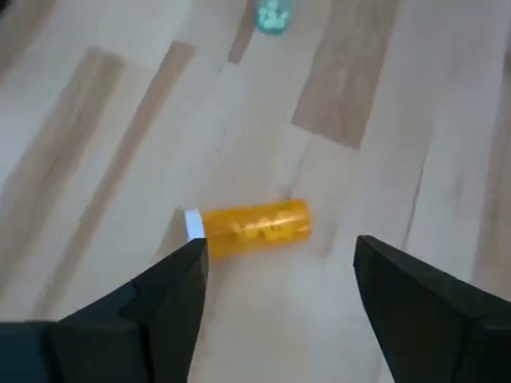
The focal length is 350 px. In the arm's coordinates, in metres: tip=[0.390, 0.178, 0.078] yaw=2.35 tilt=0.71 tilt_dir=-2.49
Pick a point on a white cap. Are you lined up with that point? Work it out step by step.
White cap: at (193, 214)
Spot straight below the gripper: (254, 279)
Error right in the image ≈ -0.033 m
Error up in the image ≈ 0.031 m
Image right, in the arm's axes = (cos(yaw), sin(yaw)) = (cos(2.35), sin(2.35)) = (-0.703, 0.711)
Image up, in the arm's axes = (-sin(yaw), cos(yaw)) = (-0.711, -0.703)
Move = error right × image right + error up × image up = -0.033 × (-0.703, 0.711) + 0.031 × (-0.711, -0.703) = (0.001, -0.045) m
Goal = tip + move = (0.390, 0.178) + (0.001, -0.045) = (0.391, 0.133) m
Length of the move = √(0.001² + (-0.045)²) = 0.045 m
Lined up (within 0.02 m)? 0.045 ≥ 0.02, so no
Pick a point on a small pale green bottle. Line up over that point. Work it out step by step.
Small pale green bottle: at (265, 19)
Spot straight below the gripper: (254, 279)
Error right in the image ≈ 0.005 m
Error up in the image ≈ 0.163 m
Image right, in the arm's axes = (cos(yaw), sin(yaw)) = (cos(2.35), sin(2.35)) = (-0.703, 0.711)
Image up, in the arm's axes = (-sin(yaw), cos(yaw)) = (-0.711, -0.703)
Move = error right × image right + error up × image up = 0.005 × (-0.703, 0.711) + 0.163 × (-0.711, -0.703) = (-0.119, -0.111) m
Goal = tip + move = (0.390, 0.178) + (-0.119, -0.111) = (0.271, 0.067) m
Length of the move = √((-0.119)² + (-0.111)²) = 0.163 m
Lined up already (within 0.02 m)? 0.163 ≥ 0.02, so no
